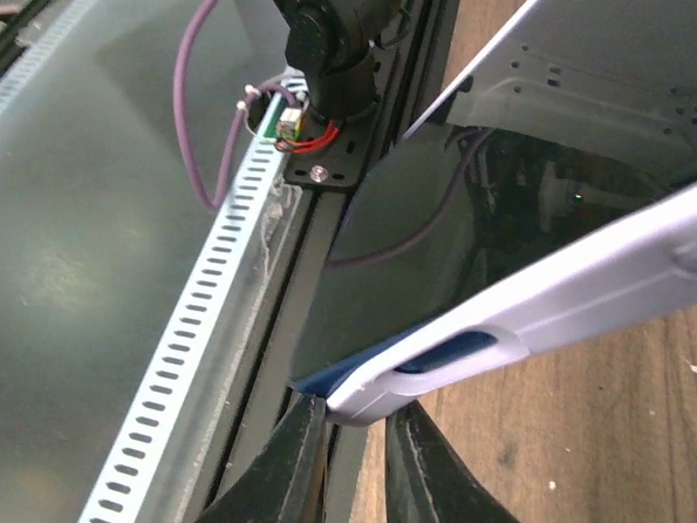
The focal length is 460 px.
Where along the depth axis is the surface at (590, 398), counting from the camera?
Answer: About 29.0 cm.
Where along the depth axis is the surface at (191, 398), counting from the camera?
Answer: About 32.8 cm.
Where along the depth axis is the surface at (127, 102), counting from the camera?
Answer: About 51.1 cm.
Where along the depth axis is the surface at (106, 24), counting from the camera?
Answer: About 60.3 cm.
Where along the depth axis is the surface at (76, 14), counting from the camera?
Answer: About 62.7 cm.
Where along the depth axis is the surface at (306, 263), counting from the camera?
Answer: About 37.1 cm.
